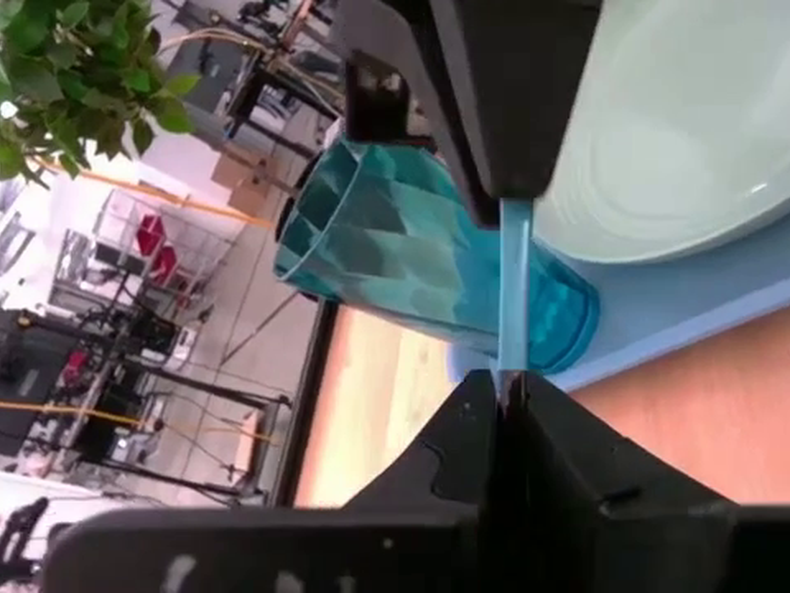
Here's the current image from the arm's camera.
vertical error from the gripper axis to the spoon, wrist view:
2.6 cm up
